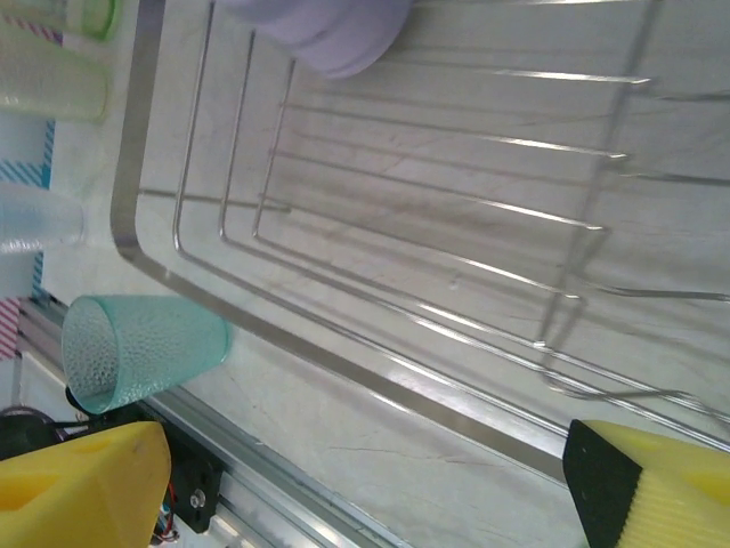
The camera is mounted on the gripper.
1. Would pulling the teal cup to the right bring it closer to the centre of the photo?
Yes.
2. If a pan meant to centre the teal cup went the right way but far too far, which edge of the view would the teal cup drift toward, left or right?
Right.
